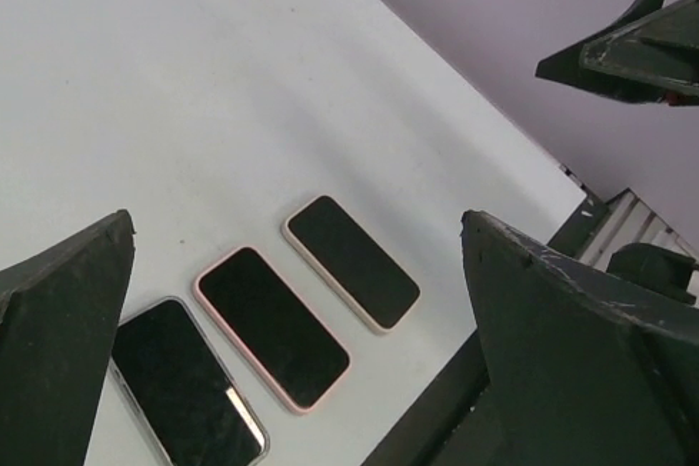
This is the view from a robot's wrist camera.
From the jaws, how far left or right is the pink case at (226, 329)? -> Left: 2.5 inches.
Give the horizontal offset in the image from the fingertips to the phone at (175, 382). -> Left: 3.9 inches.
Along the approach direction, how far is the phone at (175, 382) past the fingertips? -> ~2.4 inches.
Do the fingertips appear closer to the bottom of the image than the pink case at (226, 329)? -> No.
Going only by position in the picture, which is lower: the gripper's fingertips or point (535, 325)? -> Point (535, 325).
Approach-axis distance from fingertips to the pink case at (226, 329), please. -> ~4.3 inches.
